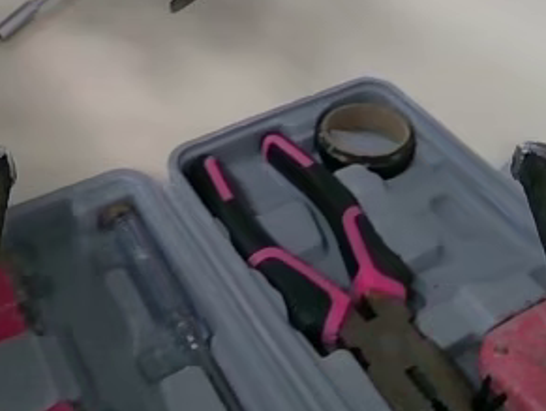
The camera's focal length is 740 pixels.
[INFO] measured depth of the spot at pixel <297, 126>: 0.333 metres
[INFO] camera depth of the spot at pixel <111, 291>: 0.276 metres
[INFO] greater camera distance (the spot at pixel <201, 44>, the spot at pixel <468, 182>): the spot at pixel <201, 44>
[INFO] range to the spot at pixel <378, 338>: 0.261 metres
